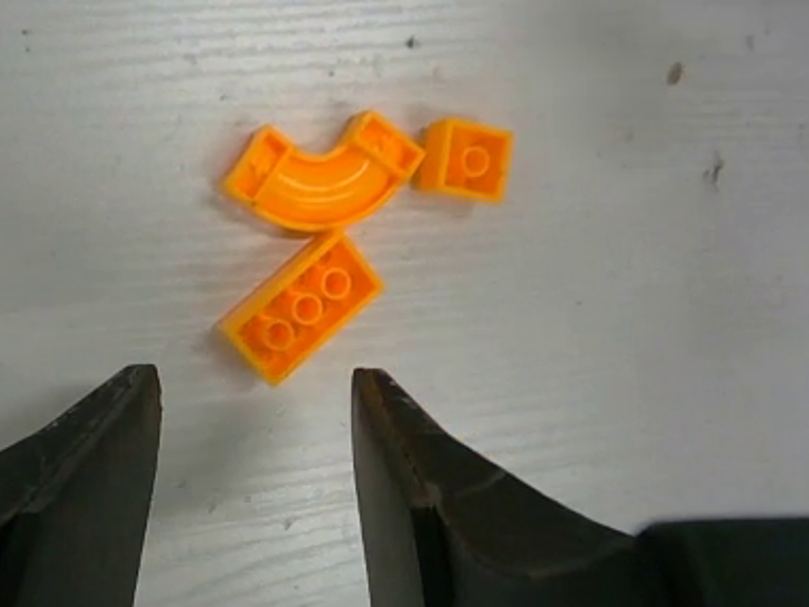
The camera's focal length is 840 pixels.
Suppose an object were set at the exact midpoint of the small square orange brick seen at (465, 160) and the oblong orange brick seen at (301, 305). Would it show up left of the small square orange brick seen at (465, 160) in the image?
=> yes
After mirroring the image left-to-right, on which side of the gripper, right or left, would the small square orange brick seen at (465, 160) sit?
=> left
